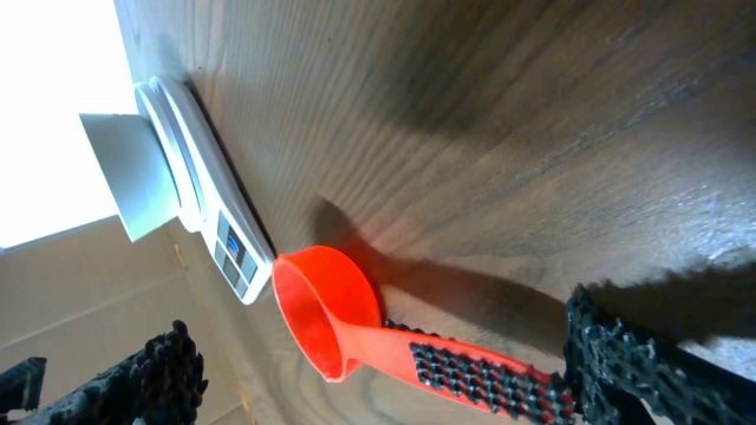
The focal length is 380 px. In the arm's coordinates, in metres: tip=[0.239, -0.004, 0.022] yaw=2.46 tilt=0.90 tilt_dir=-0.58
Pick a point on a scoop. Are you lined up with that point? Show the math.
Scoop: at (321, 285)
Where the gripper would land if lowered vertically: (490, 278)
Error right in the picture ≈ -0.064 m
Error up in the picture ≈ -0.032 m
Picture right, in the arm's axes = (cos(yaw), sin(yaw)) = (cos(2.46), sin(2.46)) = (-0.777, 0.630)
Picture up, in the arm's axes = (-sin(yaw), cos(yaw)) = (-0.630, -0.777)
Move = error right × picture right + error up × picture up = -0.064 × (-0.777, 0.630) + (-0.032) × (-0.630, -0.777) = (0.070, -0.015) m
Target = tip + move = (0.239, -0.004) + (0.070, -0.015) = (0.309, -0.019) m
Distance to move = √(0.070² + (-0.015)²) = 0.072 m
Lined up (within 0.02 m)? 0.072 ≥ 0.02, so no
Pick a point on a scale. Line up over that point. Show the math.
Scale: at (163, 165)
Where the gripper would land if lowered vertically: (490, 278)
Error right in the picture ≈ -0.290 m
Error up in the picture ≈ -0.047 m (measured parallel to the ground, though from here the point appears above the landing spot)
Picture right, in the arm's axes = (cos(yaw), sin(yaw)) = (cos(2.46), sin(2.46)) = (-0.777, 0.630)
Picture up, in the arm's axes = (-sin(yaw), cos(yaw)) = (-0.630, -0.777)
Move = error right × picture right + error up × picture up = -0.290 × (-0.777, 0.630) + (-0.047) × (-0.630, -0.777) = (0.255, -0.146) m
Target = tip + move = (0.239, -0.004) + (0.255, -0.146) = (0.494, -0.150) m
Distance to move = √(0.255² + (-0.146)²) = 0.294 m
Lined up before the move (within 0.02 m)? 0.294 ≥ 0.02, so no
